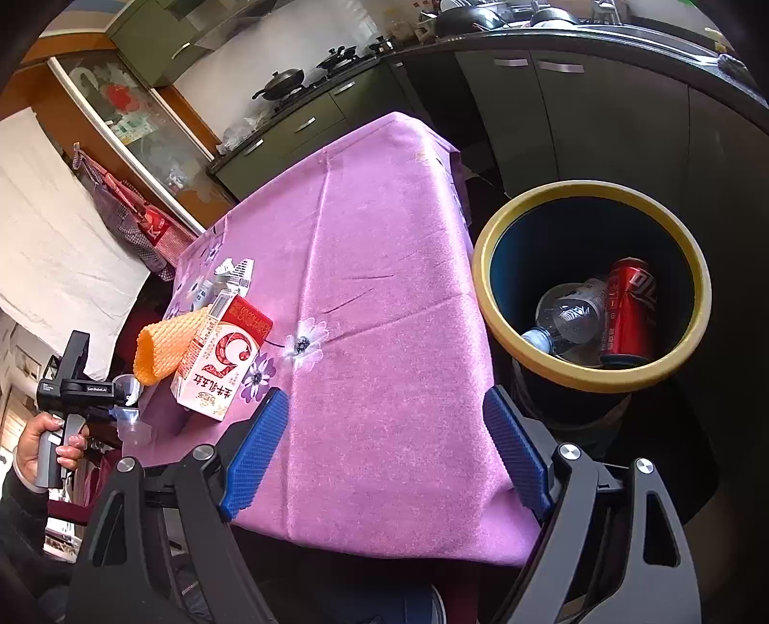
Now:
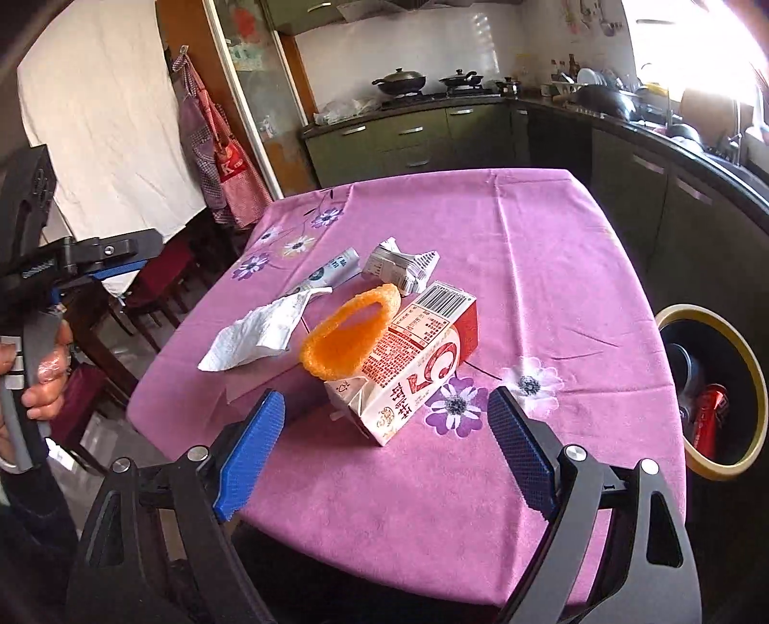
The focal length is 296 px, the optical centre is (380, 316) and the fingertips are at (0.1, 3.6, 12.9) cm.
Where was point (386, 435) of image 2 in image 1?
[216, 412]
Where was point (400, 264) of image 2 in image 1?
[224, 281]
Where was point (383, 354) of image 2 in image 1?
[187, 358]
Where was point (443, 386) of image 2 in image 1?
[251, 365]
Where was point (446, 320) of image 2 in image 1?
[216, 319]
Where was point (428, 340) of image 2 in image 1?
[206, 339]
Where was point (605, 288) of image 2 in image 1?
[396, 217]
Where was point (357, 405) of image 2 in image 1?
[177, 397]
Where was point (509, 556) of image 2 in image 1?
[284, 495]
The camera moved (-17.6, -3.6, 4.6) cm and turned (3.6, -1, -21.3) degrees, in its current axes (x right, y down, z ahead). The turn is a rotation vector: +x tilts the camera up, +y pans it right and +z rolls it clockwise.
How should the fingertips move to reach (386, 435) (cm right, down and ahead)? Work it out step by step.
Same point in image 1: (216, 412)
Lens distortion: too large to triangulate
Depth ≈ 18.5 cm
Right of the camera ≈ 0.4 cm
Down from the camera ≈ 7.8 cm
From the fingertips = (right, down, depth) − fingertips = (0.4, 7.8, 18.5) − (0.1, 3.6, 12.9) = (0.3, 4.2, 5.6) cm
Between the fingers? no
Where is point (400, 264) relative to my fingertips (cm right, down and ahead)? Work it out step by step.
Same point in image 1: (224, 281)
Lens distortion: too large to triangulate
Depth ≈ 27.8 cm
Right of the camera = (x − centre x) × depth ÷ focal length = (400 − 380) × 27.8 ÷ 296 = 1.9 cm
Down from the camera = (y − centre y) × depth ÷ focal length = (264 − 316) × 27.8 ÷ 296 = -4.9 cm
From the fingertips = (right, down, depth) − fingertips = (1.9, -4.9, 27.8) − (0.1, 3.6, 12.9) = (1.8, -8.5, 14.9) cm
Between the fingers? no
